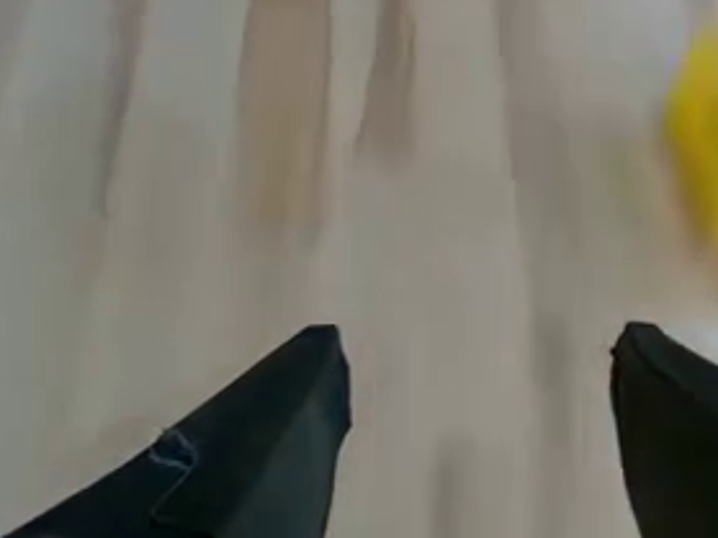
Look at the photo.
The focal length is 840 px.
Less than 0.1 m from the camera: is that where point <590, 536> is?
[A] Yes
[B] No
[B] No
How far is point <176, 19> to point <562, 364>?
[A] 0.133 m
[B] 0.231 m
[B] 0.231 m
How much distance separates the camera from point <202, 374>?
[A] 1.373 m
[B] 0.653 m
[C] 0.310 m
[C] 0.310 m
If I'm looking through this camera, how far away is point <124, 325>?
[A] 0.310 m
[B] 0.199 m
[A] 0.310 m
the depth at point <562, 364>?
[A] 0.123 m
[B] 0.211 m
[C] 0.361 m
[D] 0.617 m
[C] 0.361 m
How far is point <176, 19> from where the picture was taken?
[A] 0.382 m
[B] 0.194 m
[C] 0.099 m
[A] 0.382 m
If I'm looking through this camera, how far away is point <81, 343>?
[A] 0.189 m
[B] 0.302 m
[B] 0.302 m
